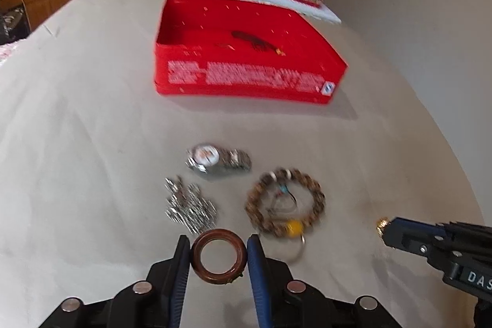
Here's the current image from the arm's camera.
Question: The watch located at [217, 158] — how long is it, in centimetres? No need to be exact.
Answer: 6

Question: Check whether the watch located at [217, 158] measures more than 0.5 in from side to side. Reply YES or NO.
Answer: YES

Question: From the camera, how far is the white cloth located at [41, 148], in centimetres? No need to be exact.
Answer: 21

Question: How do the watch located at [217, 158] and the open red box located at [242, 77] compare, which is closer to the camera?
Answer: watch

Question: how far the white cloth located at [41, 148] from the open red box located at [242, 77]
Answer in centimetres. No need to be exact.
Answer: 25

